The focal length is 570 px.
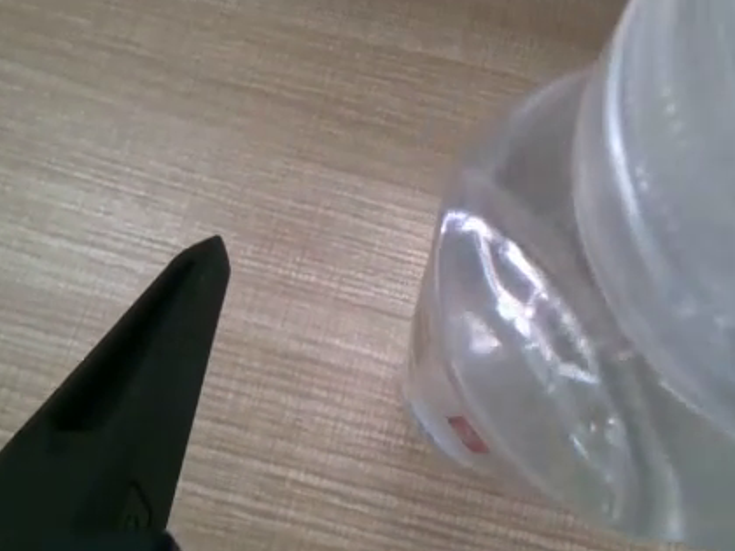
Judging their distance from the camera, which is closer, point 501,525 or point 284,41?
point 501,525

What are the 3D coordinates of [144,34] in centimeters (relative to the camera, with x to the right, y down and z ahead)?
(-10.1, -11.0, 26.7)

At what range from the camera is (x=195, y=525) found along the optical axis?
0.20m

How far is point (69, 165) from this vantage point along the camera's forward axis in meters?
0.25

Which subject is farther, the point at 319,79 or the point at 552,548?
the point at 319,79

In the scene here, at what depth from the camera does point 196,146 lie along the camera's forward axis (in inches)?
9.75

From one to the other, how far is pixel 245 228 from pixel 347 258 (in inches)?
1.71

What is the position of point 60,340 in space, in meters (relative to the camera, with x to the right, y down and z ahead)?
(-0.116, 0.025, 0.224)

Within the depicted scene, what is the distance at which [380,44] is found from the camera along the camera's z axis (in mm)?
261

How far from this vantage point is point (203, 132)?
0.819 ft

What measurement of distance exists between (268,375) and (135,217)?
86 millimetres

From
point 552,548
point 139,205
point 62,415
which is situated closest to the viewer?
point 62,415

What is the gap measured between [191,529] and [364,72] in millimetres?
197

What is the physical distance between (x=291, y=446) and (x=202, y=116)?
14.5 cm

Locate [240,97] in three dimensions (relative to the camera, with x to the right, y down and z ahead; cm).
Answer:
(-5.5, -7.8, 25.4)

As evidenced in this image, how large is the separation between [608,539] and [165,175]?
0.727 feet

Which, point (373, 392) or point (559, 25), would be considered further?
point (559, 25)

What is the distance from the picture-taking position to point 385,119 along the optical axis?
0.25 metres

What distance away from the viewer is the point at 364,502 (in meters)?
0.20

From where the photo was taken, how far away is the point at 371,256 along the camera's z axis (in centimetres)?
23.0

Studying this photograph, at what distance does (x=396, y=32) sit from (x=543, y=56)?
0.07m

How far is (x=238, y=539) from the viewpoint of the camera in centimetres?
20.0

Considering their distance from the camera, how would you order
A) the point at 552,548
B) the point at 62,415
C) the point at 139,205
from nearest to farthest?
the point at 62,415 < the point at 552,548 < the point at 139,205
